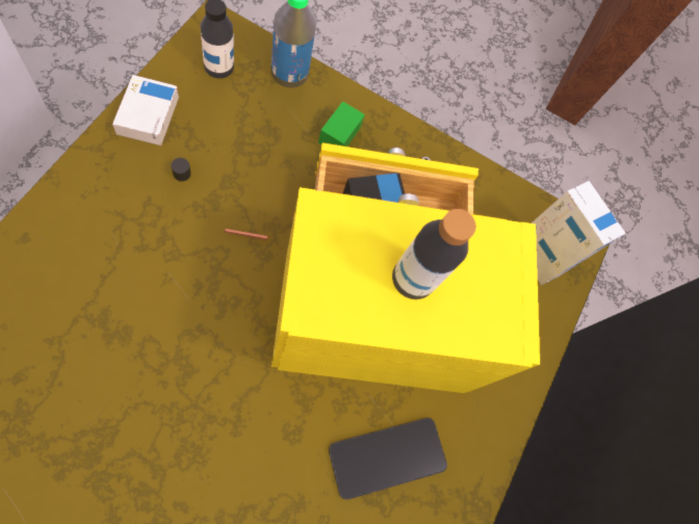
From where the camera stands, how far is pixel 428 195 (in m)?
0.909

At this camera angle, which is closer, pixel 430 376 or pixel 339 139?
pixel 430 376

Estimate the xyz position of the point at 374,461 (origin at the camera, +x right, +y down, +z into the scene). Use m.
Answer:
(0.034, 0.264, 0.775)

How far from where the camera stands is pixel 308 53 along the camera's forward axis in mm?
905

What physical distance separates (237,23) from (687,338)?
88.8 cm

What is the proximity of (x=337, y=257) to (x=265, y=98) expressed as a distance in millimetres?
421

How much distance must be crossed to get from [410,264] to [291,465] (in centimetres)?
34.7

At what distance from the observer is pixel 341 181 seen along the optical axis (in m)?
0.889

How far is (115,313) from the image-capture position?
2.596ft

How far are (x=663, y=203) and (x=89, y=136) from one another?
191.4 cm

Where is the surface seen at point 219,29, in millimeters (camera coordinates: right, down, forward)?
(-191, -343, 856)

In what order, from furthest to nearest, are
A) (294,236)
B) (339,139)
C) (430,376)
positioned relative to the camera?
(339,139), (430,376), (294,236)

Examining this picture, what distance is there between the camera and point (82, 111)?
5.977 ft

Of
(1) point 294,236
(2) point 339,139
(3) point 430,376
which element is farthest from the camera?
(2) point 339,139

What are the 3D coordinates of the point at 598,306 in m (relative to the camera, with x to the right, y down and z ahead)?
(0.796, 0.141, 1.891)

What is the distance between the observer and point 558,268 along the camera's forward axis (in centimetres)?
86.3

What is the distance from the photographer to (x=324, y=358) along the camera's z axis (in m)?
0.700

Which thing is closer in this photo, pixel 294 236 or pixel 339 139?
pixel 294 236

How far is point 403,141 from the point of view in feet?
3.171

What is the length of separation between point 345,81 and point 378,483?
0.638 metres

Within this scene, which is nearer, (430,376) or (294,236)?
(294,236)

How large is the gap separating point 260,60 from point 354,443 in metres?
0.631

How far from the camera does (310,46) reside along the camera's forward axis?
893mm
